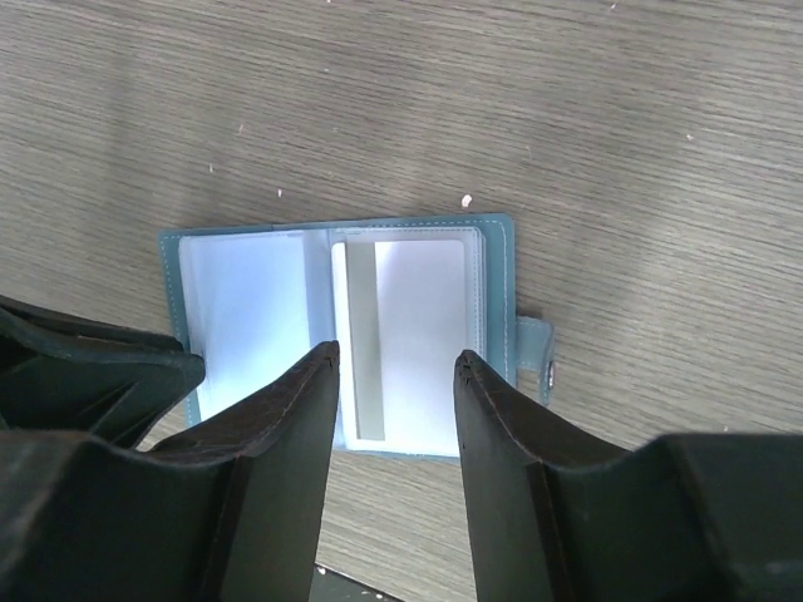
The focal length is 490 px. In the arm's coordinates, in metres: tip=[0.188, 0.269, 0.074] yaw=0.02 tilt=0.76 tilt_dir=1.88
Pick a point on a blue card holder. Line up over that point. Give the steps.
Blue card holder: pixel (410, 291)
Where the gripper would land: (430, 325)
Error right in the picture: about -0.008 m
Error up in the picture: about 0.014 m
Picture right, in the arm's axes = (cos(yaw), sin(yaw)) = (cos(0.02), sin(0.02)) = (1.000, 0.020)
Picture up, in the arm's axes = (-sin(yaw), cos(yaw)) = (-0.020, 1.000)
Move = error right * picture right + error up * picture up = -0.008 * (1.000, 0.020) + 0.014 * (-0.020, 1.000) = (-0.008, 0.014) m
Target = tip + move = (0.188, 0.269) + (-0.008, 0.014) = (0.180, 0.283) m
Length of the move = sqrt((-0.008)^2 + 0.014^2) = 0.016 m
Lined up before the move (within 0.02 m)? 0.016 < 0.02, so yes
